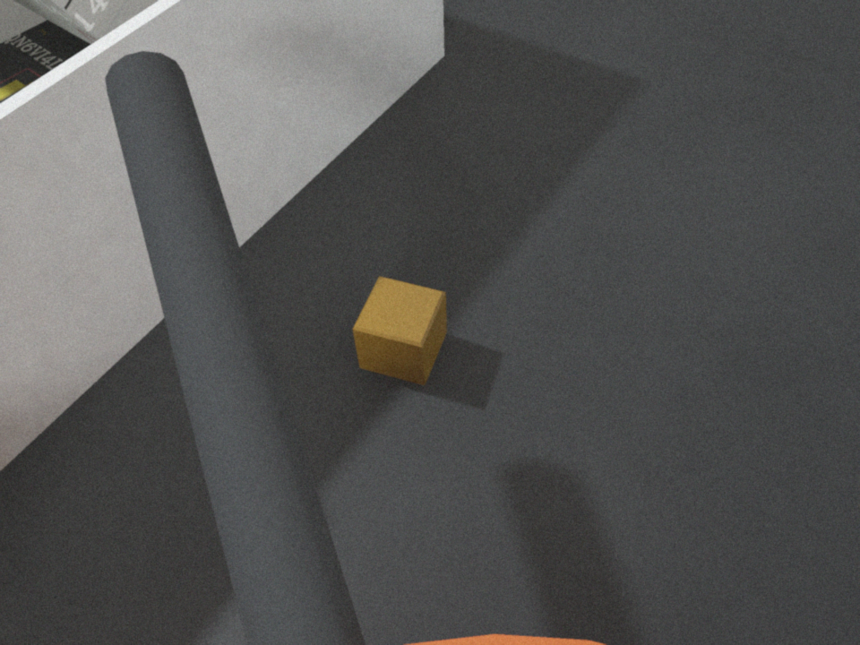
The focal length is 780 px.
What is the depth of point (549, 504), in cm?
28.4
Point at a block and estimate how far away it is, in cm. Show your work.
Position in the image: (400, 330)
Endpoints: (387, 374), (412, 284)
Size in the image = √((412 - 387)² + (374 - 284)²) = 93 px
Real size ≈ 3.8 cm
Distance from the camera = focal length · real size / size in the image = 780 · 3.8 / 93 = 31.9 cm
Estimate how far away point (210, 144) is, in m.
0.323
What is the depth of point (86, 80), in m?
0.259
